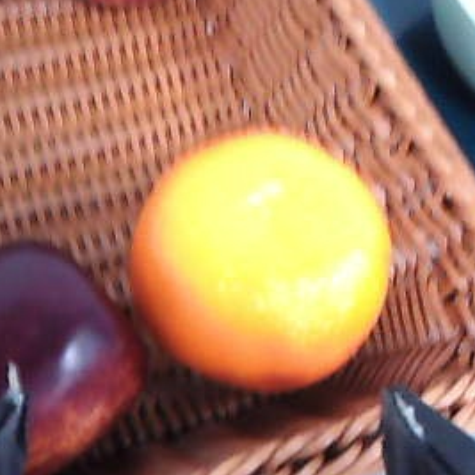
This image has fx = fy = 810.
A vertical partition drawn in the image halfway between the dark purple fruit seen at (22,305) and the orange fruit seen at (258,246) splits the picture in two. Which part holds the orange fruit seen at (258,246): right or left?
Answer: right
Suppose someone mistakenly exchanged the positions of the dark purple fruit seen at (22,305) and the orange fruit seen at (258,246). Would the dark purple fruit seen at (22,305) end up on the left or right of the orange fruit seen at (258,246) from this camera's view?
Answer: right
